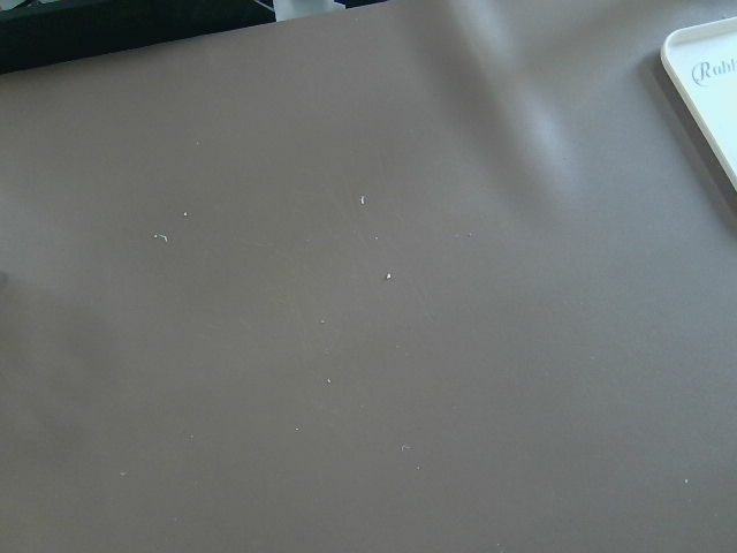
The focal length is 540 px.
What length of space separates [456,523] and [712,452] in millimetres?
209

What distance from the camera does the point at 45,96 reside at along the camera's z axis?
1.529 feet

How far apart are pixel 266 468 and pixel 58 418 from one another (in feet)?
0.503

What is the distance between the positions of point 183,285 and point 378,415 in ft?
0.597

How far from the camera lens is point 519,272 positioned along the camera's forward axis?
447 mm

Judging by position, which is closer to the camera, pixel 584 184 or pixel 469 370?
pixel 469 370

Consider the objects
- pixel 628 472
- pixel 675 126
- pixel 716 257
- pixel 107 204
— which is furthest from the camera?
pixel 675 126

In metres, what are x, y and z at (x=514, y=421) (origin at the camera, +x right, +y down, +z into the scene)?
(0.110, 0.108, 0.407)

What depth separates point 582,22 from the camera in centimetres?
53.9

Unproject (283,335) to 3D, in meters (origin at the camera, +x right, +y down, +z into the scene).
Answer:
(-0.066, 0.044, 0.414)

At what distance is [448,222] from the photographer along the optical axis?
45.6cm

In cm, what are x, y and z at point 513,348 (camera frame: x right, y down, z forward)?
(11.4, 5.5, 42.5)

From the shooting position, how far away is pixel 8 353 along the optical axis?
1.293 ft

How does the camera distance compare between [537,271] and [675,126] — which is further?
[675,126]

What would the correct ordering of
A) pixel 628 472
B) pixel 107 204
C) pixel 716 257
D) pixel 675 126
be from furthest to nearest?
1. pixel 675 126
2. pixel 716 257
3. pixel 107 204
4. pixel 628 472

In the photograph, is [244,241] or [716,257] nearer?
[244,241]

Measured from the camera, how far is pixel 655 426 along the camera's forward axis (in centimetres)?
41.4

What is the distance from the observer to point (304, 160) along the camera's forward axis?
0.465 meters

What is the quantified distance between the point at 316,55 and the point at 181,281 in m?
0.246

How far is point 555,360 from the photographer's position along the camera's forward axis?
42.5 cm

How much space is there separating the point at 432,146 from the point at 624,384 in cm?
25.5

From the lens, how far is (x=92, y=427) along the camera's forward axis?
0.382 metres

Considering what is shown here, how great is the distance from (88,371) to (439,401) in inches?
10.32
